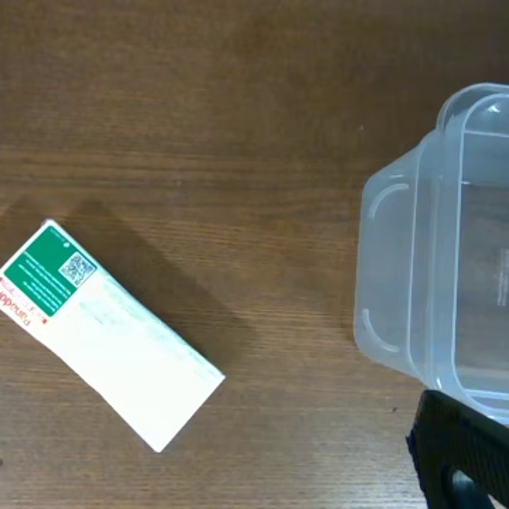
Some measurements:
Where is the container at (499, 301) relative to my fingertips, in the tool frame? 18.6 cm right, 7.5 cm down, 16.7 cm forward
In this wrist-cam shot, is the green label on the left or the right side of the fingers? left
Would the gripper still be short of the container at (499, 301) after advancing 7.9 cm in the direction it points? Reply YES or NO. YES
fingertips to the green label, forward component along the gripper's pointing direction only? ~13.2 cm
